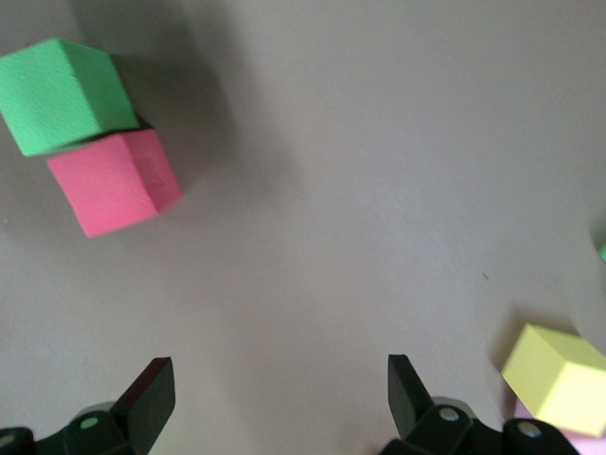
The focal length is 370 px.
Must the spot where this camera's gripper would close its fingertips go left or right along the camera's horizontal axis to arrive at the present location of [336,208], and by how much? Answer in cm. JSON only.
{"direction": "right", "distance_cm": 3.9}

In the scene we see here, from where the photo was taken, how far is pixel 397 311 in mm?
358

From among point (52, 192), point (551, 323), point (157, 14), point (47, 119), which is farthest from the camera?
point (551, 323)

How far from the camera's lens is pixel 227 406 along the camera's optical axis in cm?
39.1

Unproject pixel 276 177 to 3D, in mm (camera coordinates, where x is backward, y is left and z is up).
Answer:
(-319, 25, 45)

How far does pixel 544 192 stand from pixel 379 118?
0.165m

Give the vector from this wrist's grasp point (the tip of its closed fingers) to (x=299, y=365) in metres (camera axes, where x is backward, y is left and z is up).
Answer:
(-0.212, -0.005, -0.080)

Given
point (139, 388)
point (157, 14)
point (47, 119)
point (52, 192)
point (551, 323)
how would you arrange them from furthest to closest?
point (551, 323), point (52, 192), point (157, 14), point (47, 119), point (139, 388)

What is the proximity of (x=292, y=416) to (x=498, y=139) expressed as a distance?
0.342m

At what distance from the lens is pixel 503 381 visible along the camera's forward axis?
1.255 feet

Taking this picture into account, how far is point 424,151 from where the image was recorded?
313 millimetres

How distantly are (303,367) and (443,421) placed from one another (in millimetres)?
293

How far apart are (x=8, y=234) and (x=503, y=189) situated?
1.489 feet

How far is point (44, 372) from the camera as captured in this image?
38.1 cm

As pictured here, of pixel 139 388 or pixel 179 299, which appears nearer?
pixel 139 388

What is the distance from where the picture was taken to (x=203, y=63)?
292mm

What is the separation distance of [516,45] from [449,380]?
0.319 m

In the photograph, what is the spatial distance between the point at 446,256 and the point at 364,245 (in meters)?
0.078

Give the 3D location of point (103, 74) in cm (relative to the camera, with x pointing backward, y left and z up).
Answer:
(-27.7, 15.3, 11.8)

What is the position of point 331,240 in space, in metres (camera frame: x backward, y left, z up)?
(-0.337, -0.024, -0.010)

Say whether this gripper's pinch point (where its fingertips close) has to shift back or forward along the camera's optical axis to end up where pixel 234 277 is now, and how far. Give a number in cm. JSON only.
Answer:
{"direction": "forward", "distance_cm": 18.4}

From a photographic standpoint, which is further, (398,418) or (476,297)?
(476,297)

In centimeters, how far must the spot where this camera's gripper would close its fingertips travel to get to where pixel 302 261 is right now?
18.2

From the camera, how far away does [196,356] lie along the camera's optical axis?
37.4cm

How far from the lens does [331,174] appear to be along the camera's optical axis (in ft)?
1.045

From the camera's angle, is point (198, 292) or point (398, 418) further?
point (198, 292)

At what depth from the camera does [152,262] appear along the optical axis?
0.344 m
